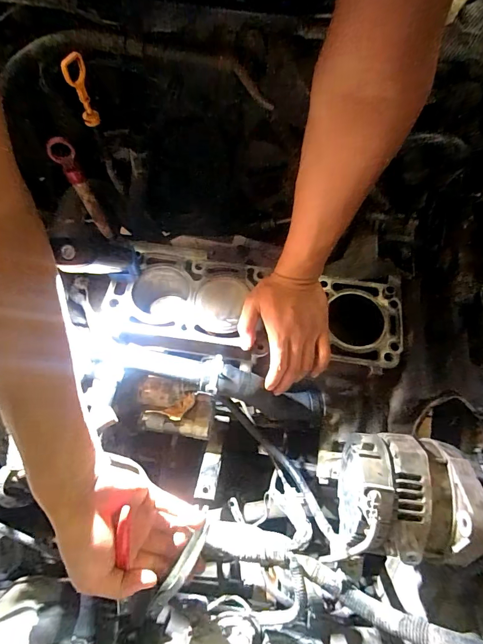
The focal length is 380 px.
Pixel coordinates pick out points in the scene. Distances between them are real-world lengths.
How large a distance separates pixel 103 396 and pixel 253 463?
45.3 cm

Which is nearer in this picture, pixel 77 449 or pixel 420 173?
pixel 77 449

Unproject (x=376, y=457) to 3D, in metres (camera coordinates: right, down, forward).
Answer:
(0.149, 0.149, 0.413)

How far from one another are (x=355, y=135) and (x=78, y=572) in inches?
16.98

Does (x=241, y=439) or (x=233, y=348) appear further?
(x=241, y=439)

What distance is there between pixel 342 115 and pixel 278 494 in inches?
20.24

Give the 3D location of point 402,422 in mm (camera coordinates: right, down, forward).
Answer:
(219, 137, 512)

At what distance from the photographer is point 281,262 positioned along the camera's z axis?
488mm

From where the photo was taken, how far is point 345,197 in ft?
1.17

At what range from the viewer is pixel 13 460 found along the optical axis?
52.6 centimetres

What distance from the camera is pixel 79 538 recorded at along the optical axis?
0.32 m

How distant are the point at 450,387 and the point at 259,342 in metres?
0.23

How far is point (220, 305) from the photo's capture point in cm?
53.4

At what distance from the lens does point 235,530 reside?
0.59 m

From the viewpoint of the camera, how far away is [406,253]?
62.0cm

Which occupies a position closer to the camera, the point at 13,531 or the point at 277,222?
the point at 13,531

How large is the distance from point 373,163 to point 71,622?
0.61 metres

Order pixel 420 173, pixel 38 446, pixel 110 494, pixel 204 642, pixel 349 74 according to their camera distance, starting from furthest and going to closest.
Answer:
pixel 420 173
pixel 204 642
pixel 110 494
pixel 38 446
pixel 349 74

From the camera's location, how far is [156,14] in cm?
51.2

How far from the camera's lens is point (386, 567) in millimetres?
589

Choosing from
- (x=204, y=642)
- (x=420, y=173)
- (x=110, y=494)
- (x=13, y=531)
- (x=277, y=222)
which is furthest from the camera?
(x=277, y=222)

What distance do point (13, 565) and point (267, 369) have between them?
0.49m

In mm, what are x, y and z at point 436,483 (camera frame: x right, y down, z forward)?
(207, 172, 400)
